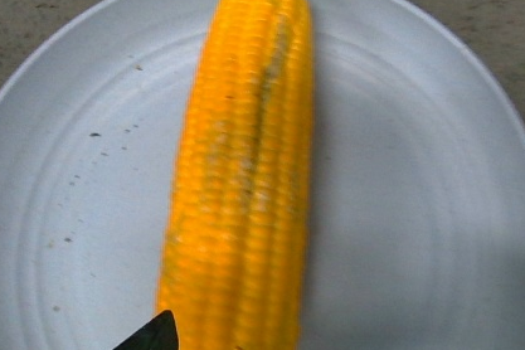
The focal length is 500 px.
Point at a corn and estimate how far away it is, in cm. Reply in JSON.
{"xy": [234, 243], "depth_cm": 15.4}
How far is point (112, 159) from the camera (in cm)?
21.1
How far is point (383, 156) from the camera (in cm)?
20.6
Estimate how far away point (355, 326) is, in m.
0.194
